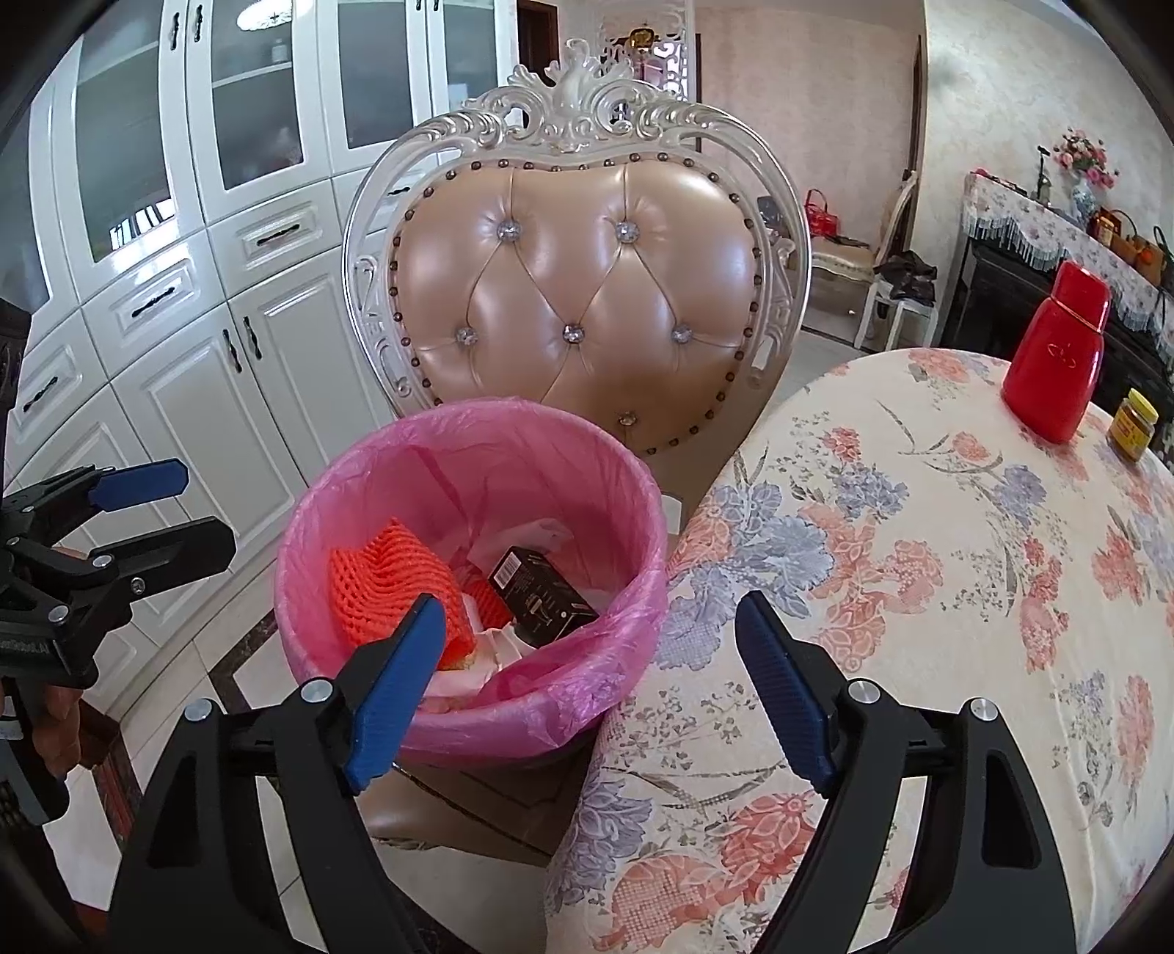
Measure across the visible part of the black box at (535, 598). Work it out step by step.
Real size ≈ 5.4 cm
Opposite edges: (510, 622), (561, 575)
Size in the image = √((561 - 510)² + (622 - 575)²) = 69 px
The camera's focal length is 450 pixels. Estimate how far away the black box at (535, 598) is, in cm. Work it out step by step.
Depth = focal length · real size / size in the image = 450 · 5.4 / 69 = 35.2 cm
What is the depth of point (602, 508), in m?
0.332
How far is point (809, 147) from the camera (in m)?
2.573
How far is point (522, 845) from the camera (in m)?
0.283
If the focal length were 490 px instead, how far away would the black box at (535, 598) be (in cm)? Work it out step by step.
Depth = focal length · real size / size in the image = 490 · 5.4 / 69 = 38.3 cm
